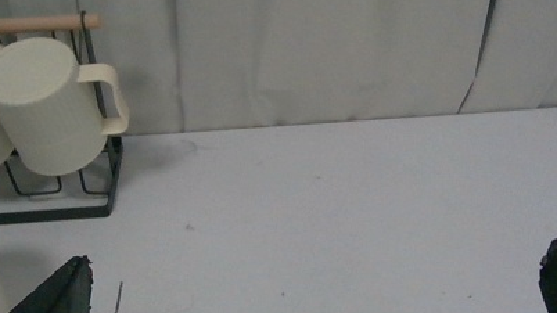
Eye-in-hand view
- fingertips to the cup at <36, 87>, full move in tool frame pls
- 173 mm to the left, 112 mm down, 311 mm forward
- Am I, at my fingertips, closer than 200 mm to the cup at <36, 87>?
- no
